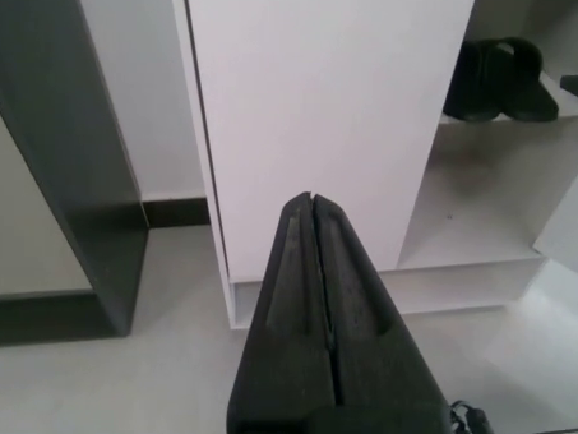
depth of point (x=569, y=337)
A rough figure will do. 622mm.
Guess how far point (x=556, y=18) is from the lens. A rough figure will do. 529mm.
distance from camera to point (x=545, y=181)? A rough figure will do. 546mm.
